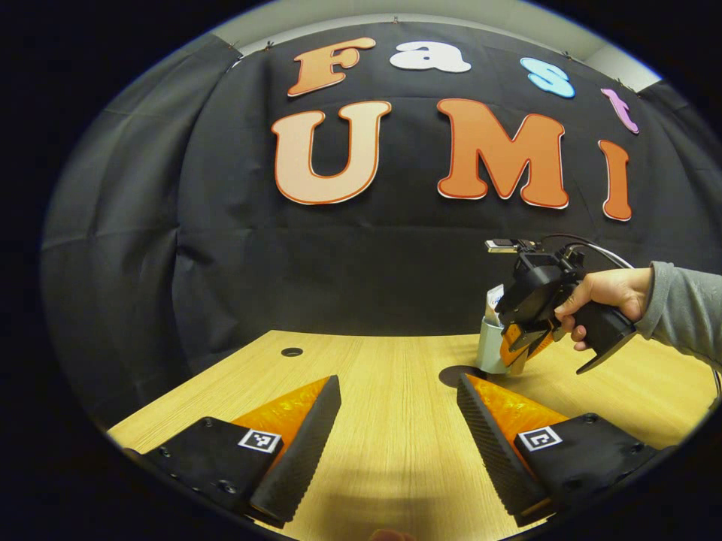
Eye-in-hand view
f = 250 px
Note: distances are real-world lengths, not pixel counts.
The vector from the spot at column 363, row 162 to the spot at column 245, row 282 has a length of 52 cm.
The image puts the spot at column 278, row 302 at a depth of 69 cm.
The distance from the camera to the spot at column 245, row 282 minus the distance to the spot at column 459, row 294 comes out to 10 cm.
Looking through the camera, the spot at column 363, row 162 is about 54 cm away.
The 3D distance between the spot at column 295, row 212 and the spot at column 381, row 341 comes to 47 cm.
The estimated depth of the spot at column 488, row 166 from the camera is 48 cm.
By my estimate, the spot at column 295, row 212 is 62 cm from the camera.
The z-distance from the camera to the spot at column 381, row 341 is 65 cm.
